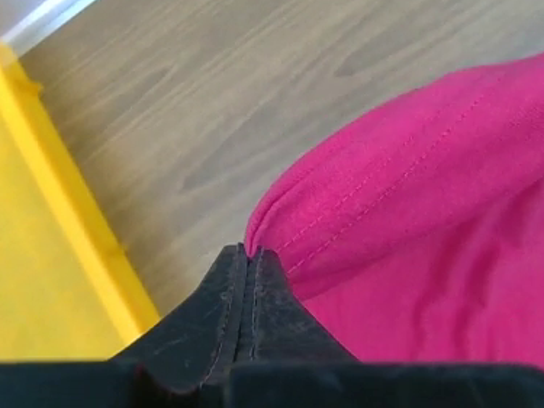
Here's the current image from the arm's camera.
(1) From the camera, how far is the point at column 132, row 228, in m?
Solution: Approximately 0.37 m.
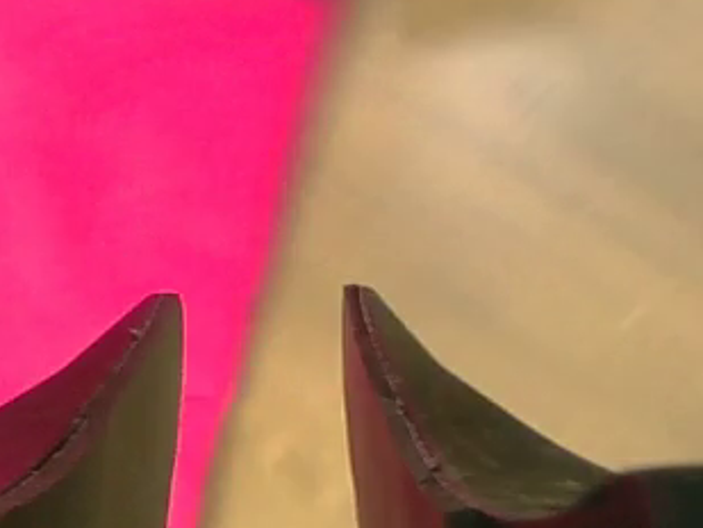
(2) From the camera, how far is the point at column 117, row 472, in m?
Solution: Approximately 0.10 m.
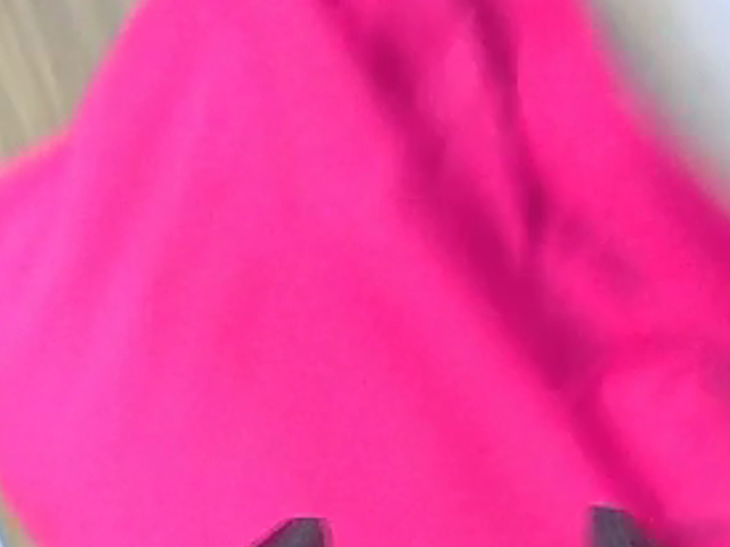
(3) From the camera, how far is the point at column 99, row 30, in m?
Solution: Approximately 0.36 m.
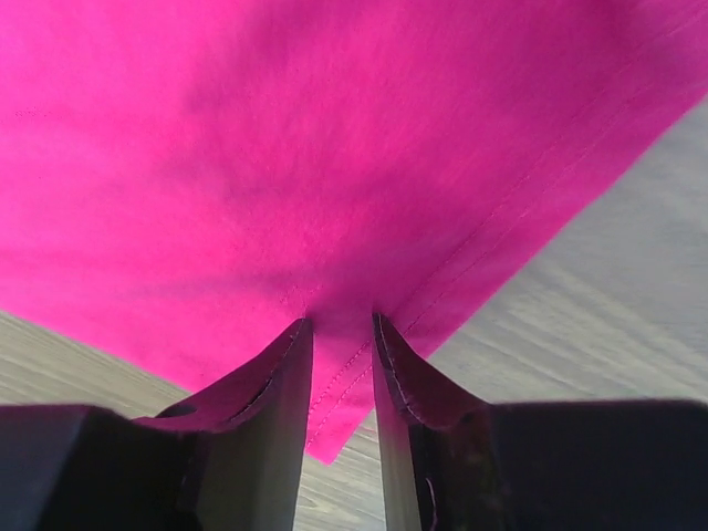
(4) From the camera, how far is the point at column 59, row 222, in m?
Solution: Approximately 0.14 m.
